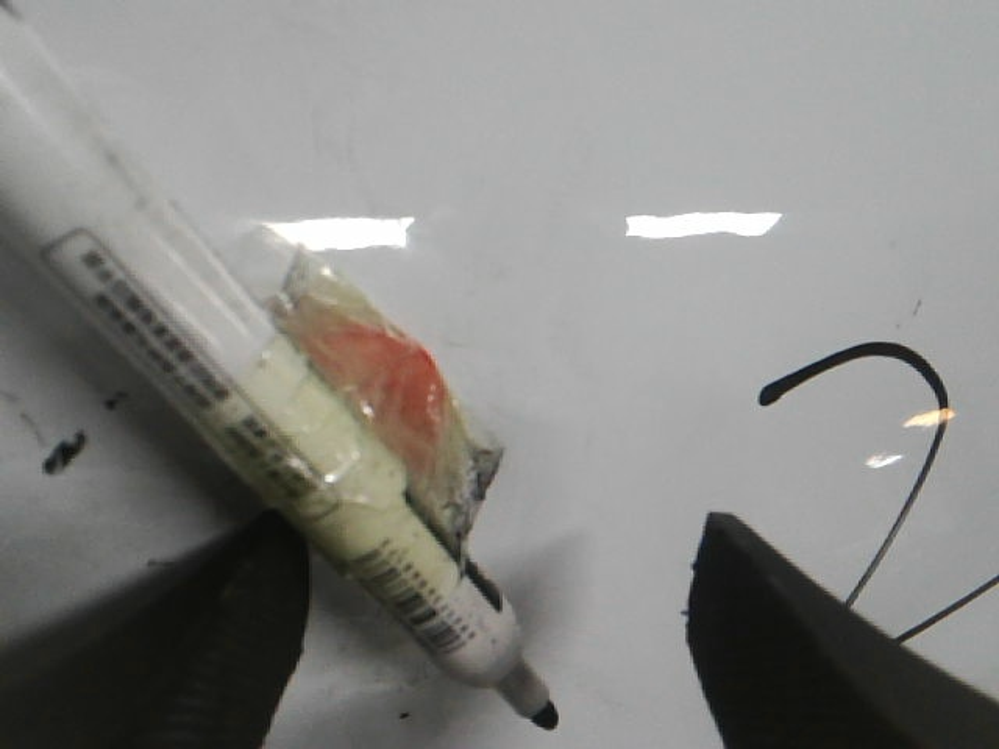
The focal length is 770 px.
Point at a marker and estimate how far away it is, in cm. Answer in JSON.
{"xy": [85, 214], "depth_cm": 7.7}
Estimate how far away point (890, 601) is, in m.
0.195
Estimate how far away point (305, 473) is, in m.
0.093
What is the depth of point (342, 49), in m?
0.105
